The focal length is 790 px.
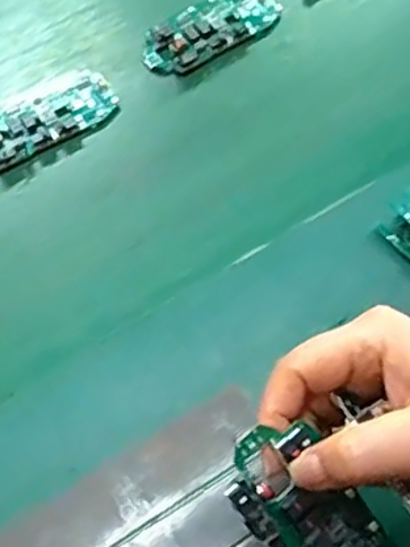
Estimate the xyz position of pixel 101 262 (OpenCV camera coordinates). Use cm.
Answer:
(-5.9, -0.6, 45.1)

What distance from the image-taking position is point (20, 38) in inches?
21.06

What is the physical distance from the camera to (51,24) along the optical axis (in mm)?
544

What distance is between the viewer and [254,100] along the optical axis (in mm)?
513

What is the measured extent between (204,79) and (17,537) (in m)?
0.308

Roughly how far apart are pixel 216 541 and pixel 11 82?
0.323m

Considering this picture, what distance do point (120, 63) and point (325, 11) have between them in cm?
14.9

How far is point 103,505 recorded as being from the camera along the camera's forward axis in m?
0.363

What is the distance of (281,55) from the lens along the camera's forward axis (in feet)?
1.748

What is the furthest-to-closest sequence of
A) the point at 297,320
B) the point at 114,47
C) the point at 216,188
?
the point at 114,47
the point at 216,188
the point at 297,320

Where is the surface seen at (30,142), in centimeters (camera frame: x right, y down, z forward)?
(-10.6, -8.0, 48.2)

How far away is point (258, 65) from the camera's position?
527 mm

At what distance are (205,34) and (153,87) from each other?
0.050 metres

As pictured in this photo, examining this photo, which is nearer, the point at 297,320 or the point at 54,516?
the point at 54,516

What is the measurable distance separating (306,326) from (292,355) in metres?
0.107

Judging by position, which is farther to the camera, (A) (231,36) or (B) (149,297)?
(A) (231,36)

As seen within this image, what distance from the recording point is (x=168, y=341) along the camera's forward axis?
42.5cm

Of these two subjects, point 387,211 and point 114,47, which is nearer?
point 387,211

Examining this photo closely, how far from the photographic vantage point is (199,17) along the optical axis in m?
0.534

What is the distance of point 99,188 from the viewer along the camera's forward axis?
47.9cm

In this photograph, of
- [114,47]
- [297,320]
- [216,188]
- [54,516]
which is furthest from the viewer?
[114,47]

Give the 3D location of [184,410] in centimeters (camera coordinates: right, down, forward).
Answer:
(-1.0, 6.9, 39.8)

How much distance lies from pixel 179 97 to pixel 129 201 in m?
0.084
